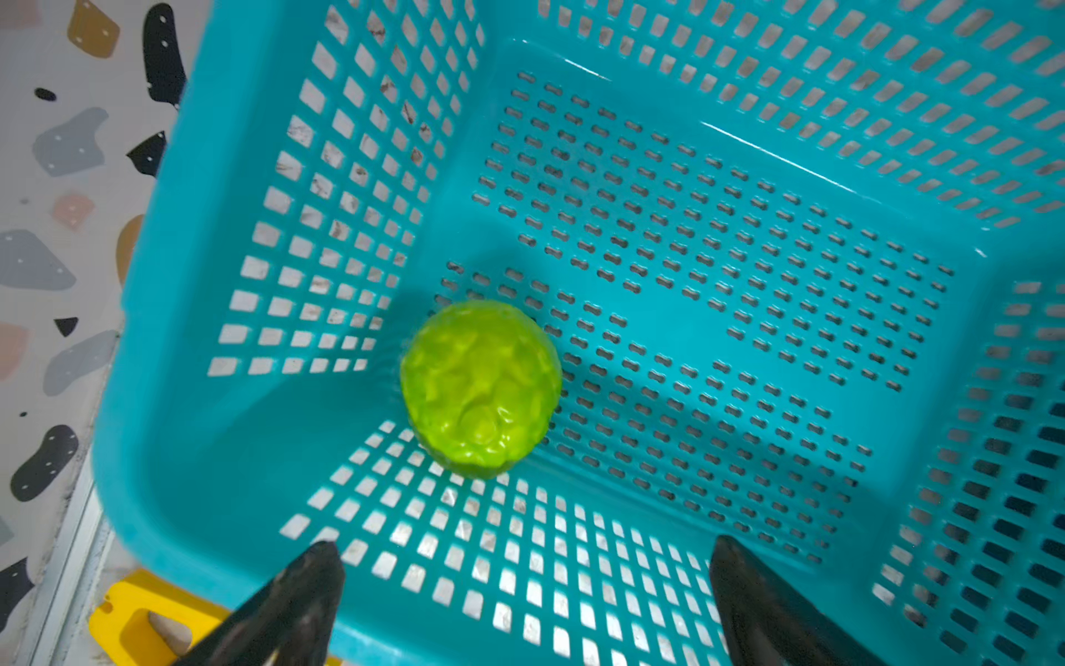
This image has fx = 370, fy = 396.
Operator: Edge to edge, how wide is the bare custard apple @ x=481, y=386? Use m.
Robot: 0.063m.
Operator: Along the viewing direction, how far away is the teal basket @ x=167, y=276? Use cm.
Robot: 9.9cm.
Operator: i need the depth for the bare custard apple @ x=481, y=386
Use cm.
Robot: 14.0cm.
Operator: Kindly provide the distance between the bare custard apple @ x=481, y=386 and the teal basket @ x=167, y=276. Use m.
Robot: 0.094m.
